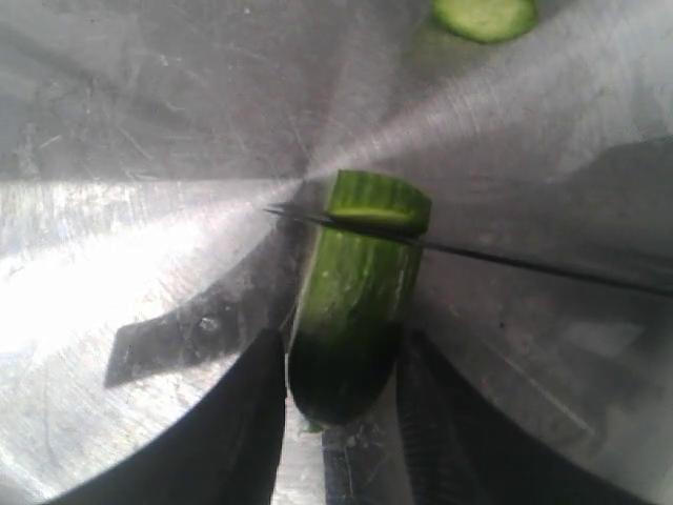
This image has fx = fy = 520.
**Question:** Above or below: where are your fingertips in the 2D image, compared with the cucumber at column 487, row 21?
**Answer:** below

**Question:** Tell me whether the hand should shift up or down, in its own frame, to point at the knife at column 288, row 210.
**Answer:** up

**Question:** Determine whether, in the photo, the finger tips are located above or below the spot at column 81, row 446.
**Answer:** above

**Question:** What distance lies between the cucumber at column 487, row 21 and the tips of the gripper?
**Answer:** approx. 87mm

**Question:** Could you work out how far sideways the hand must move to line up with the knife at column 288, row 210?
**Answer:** 13mm to the left

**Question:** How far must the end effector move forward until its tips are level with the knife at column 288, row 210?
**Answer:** approx. 23mm

